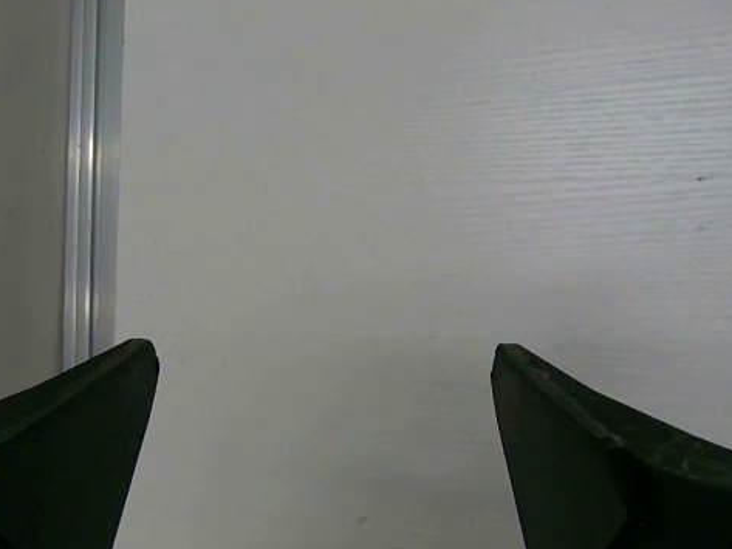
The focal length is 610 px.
The surface at (438, 271) lies at roughly 29.2 cm from the camera.
Of the surface at (90, 306) and the surface at (434, 47), the more remote from the camera is the surface at (90, 306).
The direct distance between the surface at (90, 306) and the surface at (246, 523) works out to 17.6 cm.
The camera is separated from the surface at (335, 119) by 31.3 cm.
Out of the surface at (664, 116) and the surface at (366, 158), the one further from the camera is the surface at (366, 158).
The real-world distance between the surface at (438, 271) and the surface at (366, 158) is approximately 6.8 cm.
